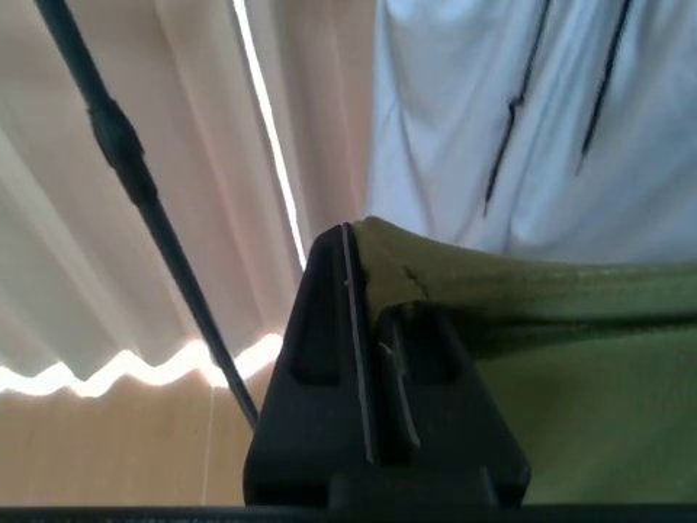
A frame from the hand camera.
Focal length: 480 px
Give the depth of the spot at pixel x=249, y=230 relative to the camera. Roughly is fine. 910 millimeters
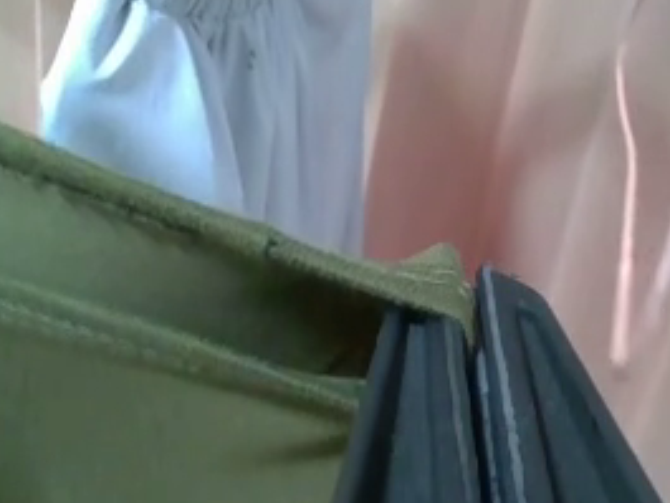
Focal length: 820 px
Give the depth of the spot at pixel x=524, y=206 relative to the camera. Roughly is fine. 739 millimeters
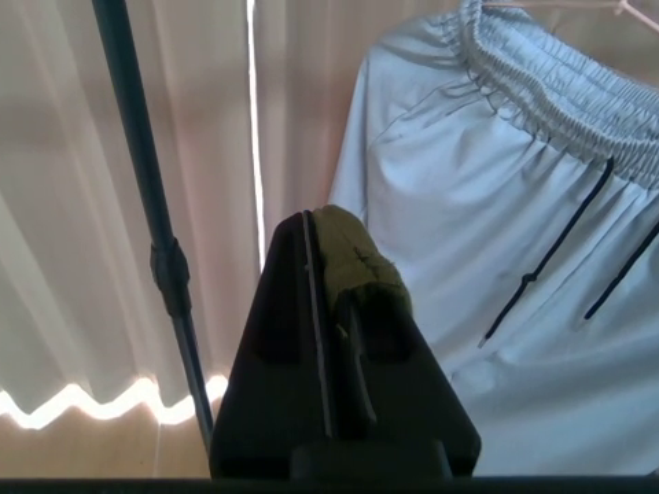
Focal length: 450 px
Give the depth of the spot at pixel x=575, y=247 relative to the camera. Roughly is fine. 406 millimeters
